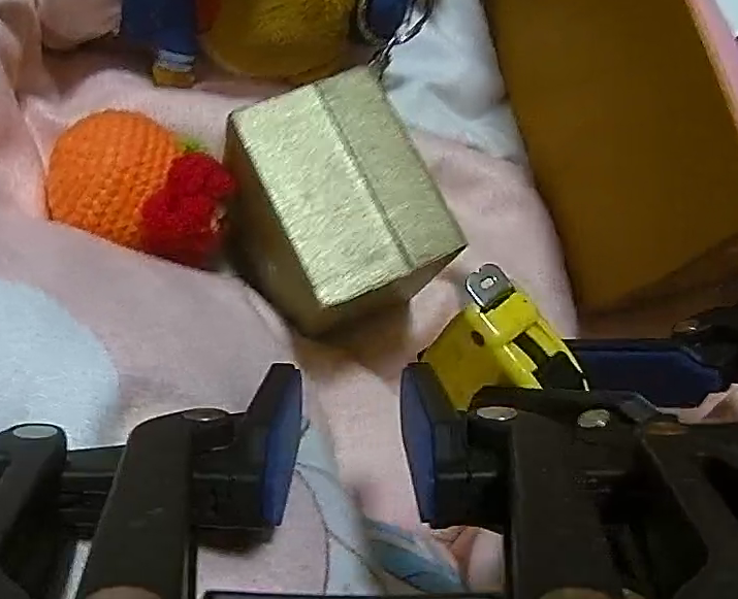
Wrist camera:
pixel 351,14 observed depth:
25 centimetres.
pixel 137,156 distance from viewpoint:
20 centimetres.
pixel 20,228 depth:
17 centimetres.
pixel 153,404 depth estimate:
14 centimetres.
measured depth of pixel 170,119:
23 centimetres.
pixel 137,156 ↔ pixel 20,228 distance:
4 centimetres.
